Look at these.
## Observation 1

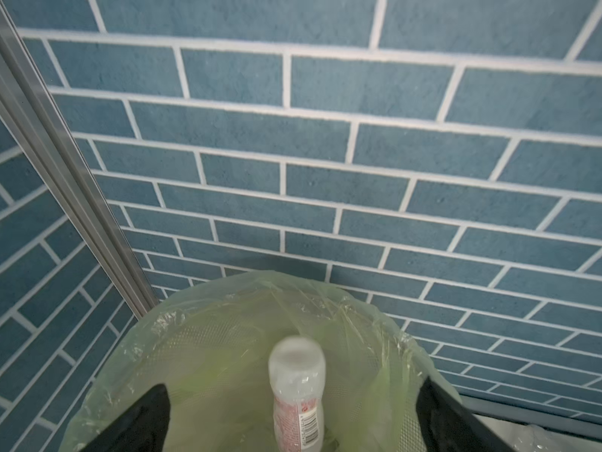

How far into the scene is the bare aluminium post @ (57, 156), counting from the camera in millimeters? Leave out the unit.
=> 269
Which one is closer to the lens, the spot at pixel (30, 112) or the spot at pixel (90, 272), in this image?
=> spot at pixel (30, 112)
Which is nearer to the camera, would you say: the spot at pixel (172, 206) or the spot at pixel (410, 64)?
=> spot at pixel (410, 64)
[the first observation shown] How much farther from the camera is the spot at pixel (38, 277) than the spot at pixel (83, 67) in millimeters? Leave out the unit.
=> 46
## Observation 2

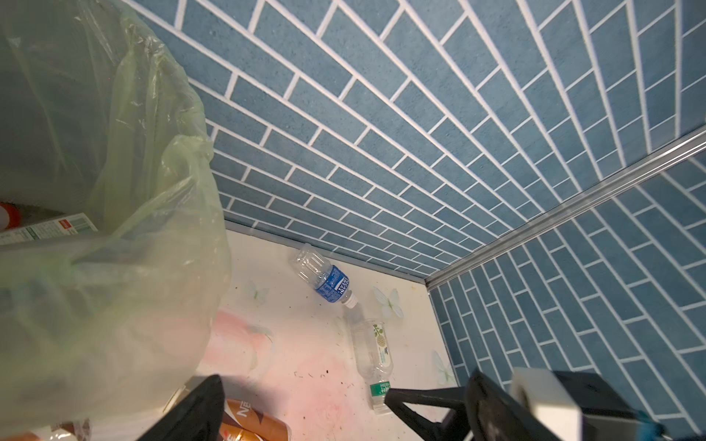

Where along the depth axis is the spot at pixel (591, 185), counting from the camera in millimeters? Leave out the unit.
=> 598
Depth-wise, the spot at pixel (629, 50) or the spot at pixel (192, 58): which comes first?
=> spot at pixel (192, 58)
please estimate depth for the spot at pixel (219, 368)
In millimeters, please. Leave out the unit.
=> 363
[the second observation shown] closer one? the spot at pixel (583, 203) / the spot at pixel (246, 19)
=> spot at pixel (246, 19)
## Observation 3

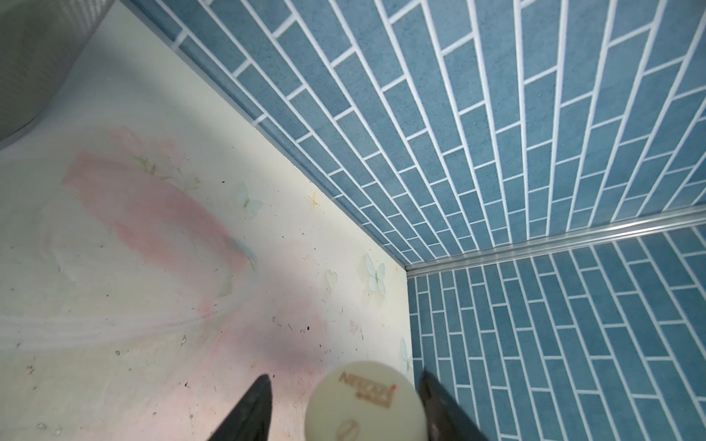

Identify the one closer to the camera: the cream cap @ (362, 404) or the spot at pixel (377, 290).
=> cream cap @ (362, 404)
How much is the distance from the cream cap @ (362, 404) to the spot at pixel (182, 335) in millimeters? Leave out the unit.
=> 220
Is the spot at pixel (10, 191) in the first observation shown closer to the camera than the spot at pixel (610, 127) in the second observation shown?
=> Yes
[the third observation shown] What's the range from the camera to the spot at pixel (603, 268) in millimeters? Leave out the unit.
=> 592
